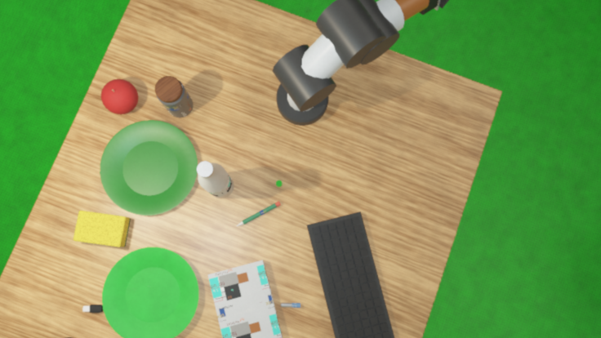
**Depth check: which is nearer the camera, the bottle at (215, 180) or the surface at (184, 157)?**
bottle at (215, 180)

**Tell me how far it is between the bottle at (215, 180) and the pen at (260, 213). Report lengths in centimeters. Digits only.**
19.1

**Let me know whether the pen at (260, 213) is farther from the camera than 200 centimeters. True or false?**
false

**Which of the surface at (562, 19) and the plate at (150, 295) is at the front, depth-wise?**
plate at (150, 295)

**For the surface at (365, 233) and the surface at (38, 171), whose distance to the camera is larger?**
surface at (38, 171)

